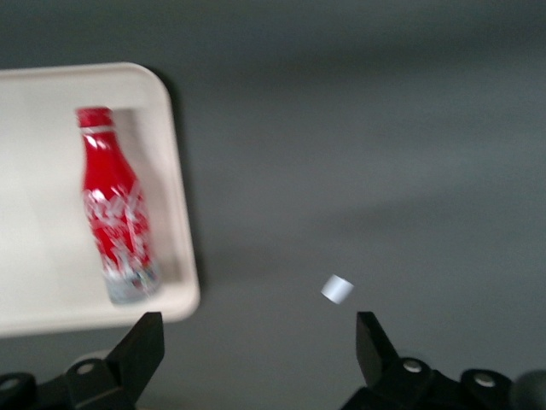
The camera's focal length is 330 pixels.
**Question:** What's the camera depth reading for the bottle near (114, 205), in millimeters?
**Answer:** 294 millimeters from the camera.

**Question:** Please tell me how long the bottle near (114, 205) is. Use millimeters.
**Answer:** Around 184 millimeters, longest side.

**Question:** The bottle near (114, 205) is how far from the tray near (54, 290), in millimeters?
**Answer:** Roughly 153 millimeters.

